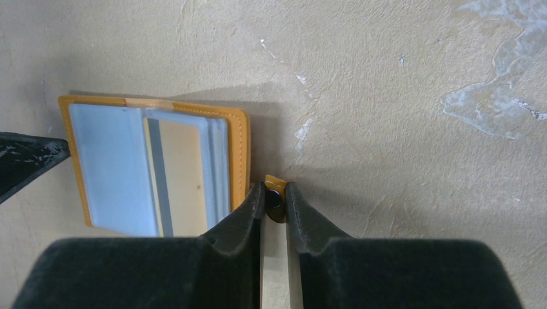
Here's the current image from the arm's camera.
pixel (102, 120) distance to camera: 182 mm
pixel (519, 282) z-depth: 127 mm
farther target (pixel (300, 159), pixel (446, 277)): Pixel (300, 159)
